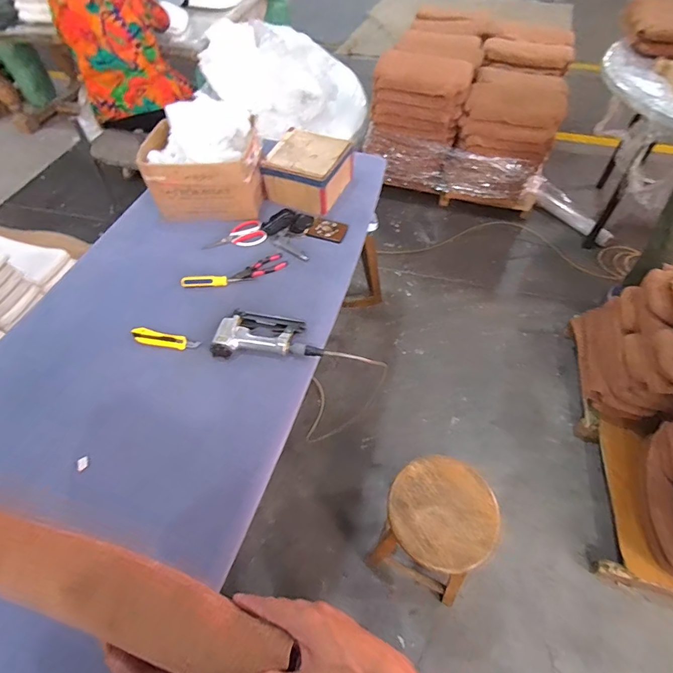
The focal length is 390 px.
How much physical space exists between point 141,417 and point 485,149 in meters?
1.991

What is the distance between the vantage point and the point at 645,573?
1151mm

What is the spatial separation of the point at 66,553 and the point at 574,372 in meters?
1.858

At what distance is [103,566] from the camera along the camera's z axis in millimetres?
419

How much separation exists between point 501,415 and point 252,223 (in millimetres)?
1234

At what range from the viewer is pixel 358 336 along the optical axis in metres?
1.909

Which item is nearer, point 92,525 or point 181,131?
point 92,525

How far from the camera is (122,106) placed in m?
2.068

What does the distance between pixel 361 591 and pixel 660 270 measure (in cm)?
147.8

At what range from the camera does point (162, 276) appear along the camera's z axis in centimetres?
108.4

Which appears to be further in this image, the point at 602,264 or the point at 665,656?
the point at 602,264

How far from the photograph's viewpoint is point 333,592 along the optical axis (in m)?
1.281

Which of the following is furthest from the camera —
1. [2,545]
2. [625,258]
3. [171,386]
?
[625,258]

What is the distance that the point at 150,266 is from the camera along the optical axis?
3.646 ft

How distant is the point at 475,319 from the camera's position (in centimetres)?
185.7

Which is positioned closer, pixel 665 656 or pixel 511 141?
pixel 665 656

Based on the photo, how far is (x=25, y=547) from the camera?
1.373ft

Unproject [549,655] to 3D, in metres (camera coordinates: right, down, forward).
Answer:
(0.618, 0.924, 1.132)

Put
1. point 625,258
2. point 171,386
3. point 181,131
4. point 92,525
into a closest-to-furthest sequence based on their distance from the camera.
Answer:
1. point 92,525
2. point 171,386
3. point 181,131
4. point 625,258

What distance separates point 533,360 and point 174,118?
65.70 inches

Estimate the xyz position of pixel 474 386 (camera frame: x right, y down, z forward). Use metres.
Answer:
(0.590, 0.212, 1.674)

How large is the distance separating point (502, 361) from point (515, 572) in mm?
807

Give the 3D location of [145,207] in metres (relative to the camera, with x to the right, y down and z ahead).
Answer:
(-0.625, -0.422, 1.276)
